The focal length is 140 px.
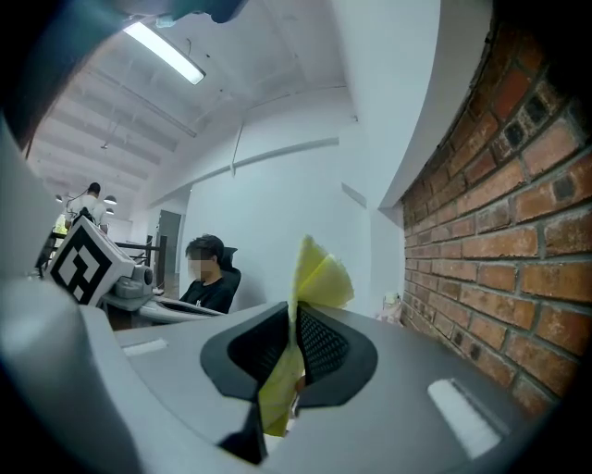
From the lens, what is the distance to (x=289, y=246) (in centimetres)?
110.1

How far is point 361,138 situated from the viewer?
2.986 ft

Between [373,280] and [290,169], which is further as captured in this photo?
[290,169]

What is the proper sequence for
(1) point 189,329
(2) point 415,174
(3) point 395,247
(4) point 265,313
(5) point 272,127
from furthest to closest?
(5) point 272,127 > (3) point 395,247 > (2) point 415,174 > (4) point 265,313 > (1) point 189,329

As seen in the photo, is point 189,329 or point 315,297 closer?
point 189,329

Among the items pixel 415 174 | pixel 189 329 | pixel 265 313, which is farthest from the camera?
pixel 415 174

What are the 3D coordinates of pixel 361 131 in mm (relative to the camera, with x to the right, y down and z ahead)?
(534, -824, 921)

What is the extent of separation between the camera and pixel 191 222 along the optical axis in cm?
169.7

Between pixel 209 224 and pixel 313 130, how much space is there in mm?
1547

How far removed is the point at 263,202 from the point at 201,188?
1.226 metres

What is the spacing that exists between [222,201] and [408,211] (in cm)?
173.4

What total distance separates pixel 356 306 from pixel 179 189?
3.042m

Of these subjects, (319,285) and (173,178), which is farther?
(173,178)

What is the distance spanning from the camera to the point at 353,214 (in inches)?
38.27

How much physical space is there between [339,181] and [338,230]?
1.301 ft

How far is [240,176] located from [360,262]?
1.492m

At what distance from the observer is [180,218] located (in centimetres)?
352.4

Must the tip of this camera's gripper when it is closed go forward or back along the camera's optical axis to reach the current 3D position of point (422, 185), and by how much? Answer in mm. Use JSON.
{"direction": "forward", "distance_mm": 354}

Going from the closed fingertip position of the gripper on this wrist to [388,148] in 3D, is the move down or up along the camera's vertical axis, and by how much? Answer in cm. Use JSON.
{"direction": "up", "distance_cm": 38.4}

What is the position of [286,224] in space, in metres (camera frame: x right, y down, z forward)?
(-0.074, -0.076, 1.153)

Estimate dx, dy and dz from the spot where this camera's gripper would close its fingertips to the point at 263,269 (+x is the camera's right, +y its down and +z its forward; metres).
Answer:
(-0.268, 0.258, 1.051)

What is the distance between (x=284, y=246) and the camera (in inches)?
44.12

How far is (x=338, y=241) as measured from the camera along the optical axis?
0.971m

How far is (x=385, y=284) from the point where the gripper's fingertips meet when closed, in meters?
0.836

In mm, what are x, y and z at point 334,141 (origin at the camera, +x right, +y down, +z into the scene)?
(357, -842, 1111)

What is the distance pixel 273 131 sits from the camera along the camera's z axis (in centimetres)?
136.8

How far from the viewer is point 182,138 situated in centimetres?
222.1
